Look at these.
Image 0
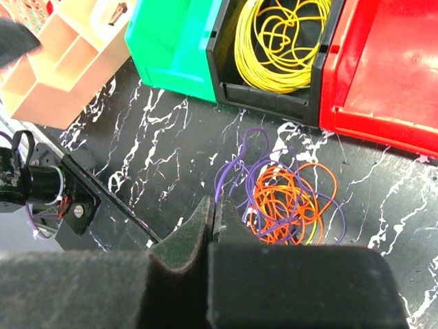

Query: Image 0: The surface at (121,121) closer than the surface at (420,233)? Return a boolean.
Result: False
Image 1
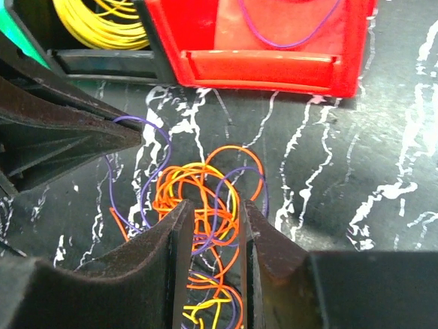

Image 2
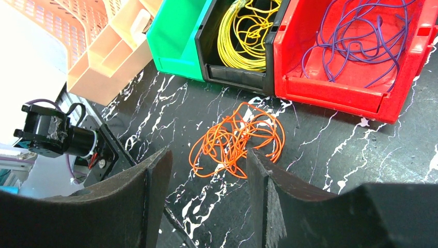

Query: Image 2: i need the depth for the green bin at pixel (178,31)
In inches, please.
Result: Maybe 16.2 inches.
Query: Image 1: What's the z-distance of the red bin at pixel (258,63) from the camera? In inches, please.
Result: About 7.9 inches from the camera.
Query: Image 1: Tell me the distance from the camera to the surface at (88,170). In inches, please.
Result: Close to 12.4 inches.
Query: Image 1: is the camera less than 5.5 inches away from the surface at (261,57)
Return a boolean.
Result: False
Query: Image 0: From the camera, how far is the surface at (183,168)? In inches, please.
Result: The camera is 15.5 inches from the surface at (183,168).
